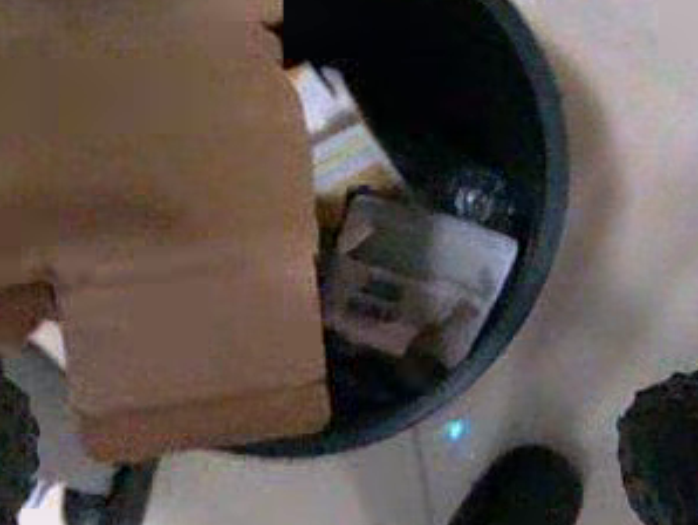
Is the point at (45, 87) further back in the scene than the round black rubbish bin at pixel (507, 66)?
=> no
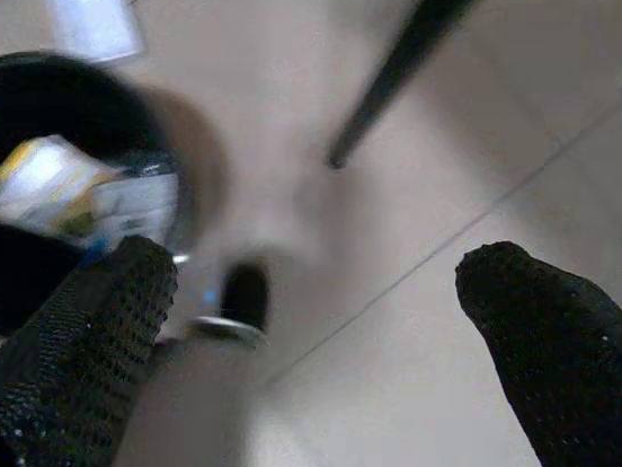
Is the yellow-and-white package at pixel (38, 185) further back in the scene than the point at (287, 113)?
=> no
